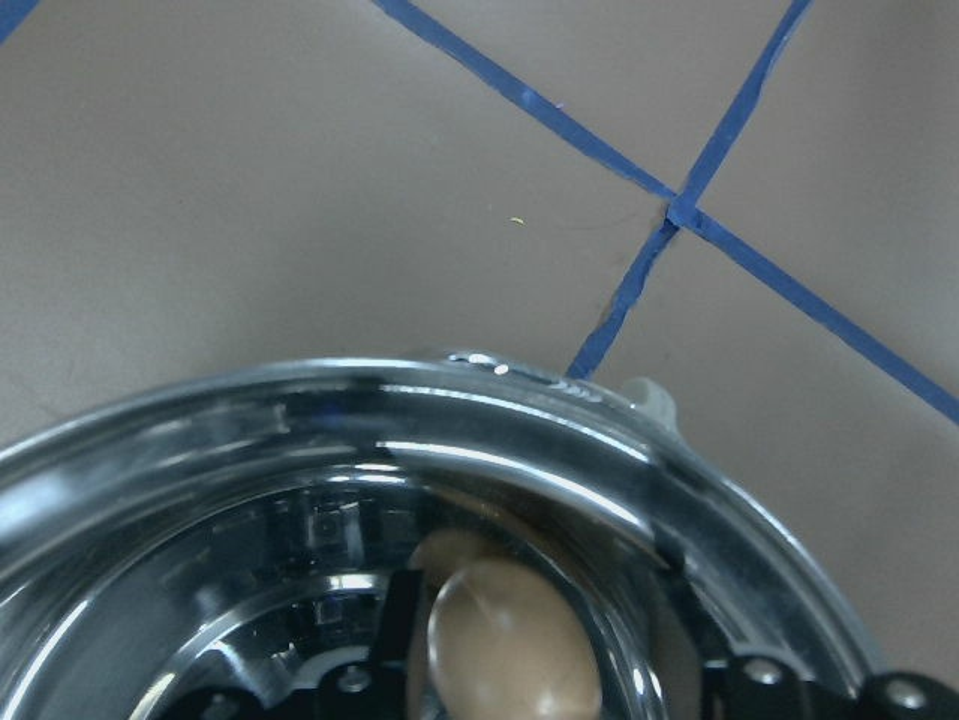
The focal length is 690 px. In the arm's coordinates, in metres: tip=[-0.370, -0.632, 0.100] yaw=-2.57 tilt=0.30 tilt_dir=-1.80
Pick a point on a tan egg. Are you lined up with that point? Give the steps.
Tan egg: at (511, 651)
Where the gripper would land: (515, 592)
Error right in the image ≈ -0.003 m
Error up in the image ≈ -0.012 m
Image right, in the arm's axes = (cos(yaw), sin(yaw)) = (cos(-2.57), sin(-2.57)) = (-0.841, -0.541)
Image up, in the arm's axes = (-sin(yaw), cos(yaw)) = (0.541, -0.841)
Move = error right × image right + error up × image up = -0.003 × (-0.841, -0.541) + (-0.012) × (0.541, -0.841) = (-0.004, 0.012) m
Goal = tip + move = (-0.370, -0.632) + (-0.004, 0.012) = (-0.374, -0.620) m
Distance to move = √((-0.004)² + 0.012²) = 0.013 m
Lined up (within 0.02 m)? 0.013 < 0.02, so yes
